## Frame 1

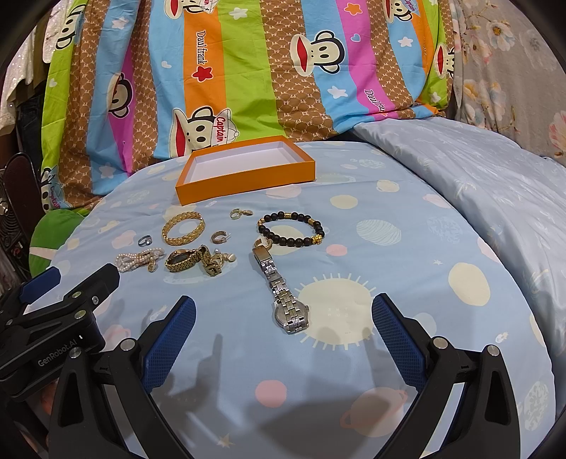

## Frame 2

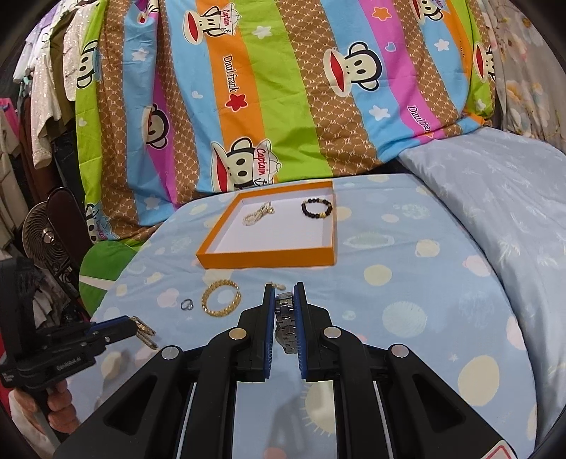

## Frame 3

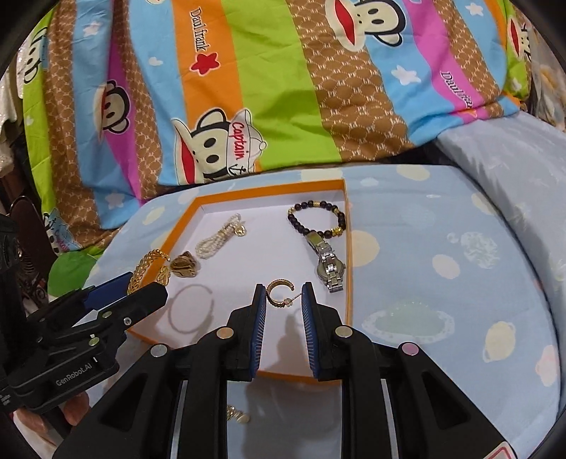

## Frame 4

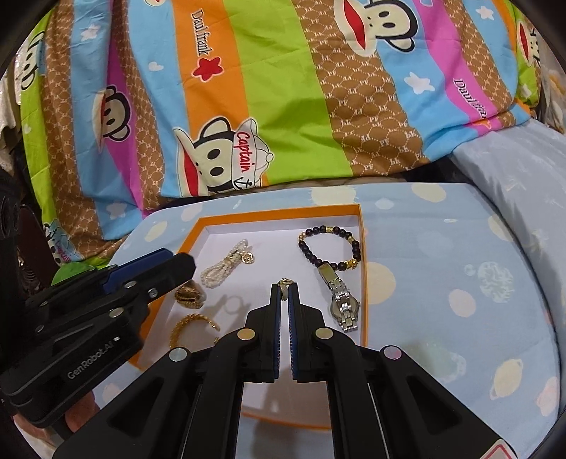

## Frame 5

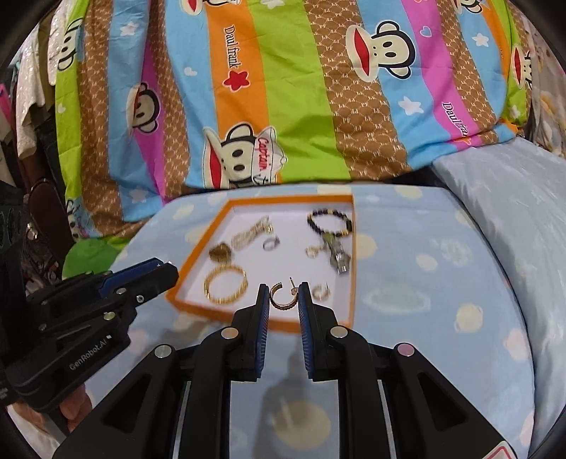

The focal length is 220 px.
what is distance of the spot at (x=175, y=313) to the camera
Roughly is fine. 0.24 metres
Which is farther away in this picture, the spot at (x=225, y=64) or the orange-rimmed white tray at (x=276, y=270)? the spot at (x=225, y=64)
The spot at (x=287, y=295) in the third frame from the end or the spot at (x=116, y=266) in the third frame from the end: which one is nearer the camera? the spot at (x=287, y=295) in the third frame from the end
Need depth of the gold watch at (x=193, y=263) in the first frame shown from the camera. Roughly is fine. 0.20 metres
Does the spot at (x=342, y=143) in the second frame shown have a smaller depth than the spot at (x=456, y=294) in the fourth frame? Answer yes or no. no
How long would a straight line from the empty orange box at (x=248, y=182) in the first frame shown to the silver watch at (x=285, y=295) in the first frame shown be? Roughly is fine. 0.19 metres
